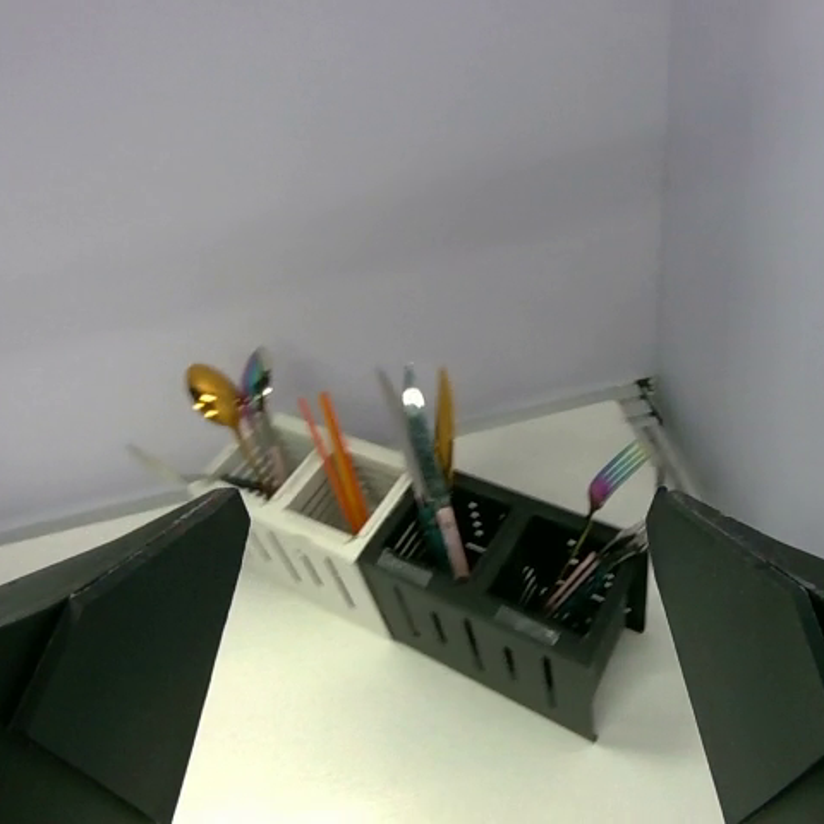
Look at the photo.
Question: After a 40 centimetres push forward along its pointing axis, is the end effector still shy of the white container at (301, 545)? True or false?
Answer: false

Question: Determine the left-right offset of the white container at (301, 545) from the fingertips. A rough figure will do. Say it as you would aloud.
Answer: twelve centimetres to the left

